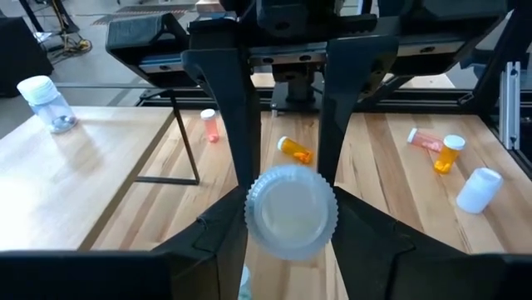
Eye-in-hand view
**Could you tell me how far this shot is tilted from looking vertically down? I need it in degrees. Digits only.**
49

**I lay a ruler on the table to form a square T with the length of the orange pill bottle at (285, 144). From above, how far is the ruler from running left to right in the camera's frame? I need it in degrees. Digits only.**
49

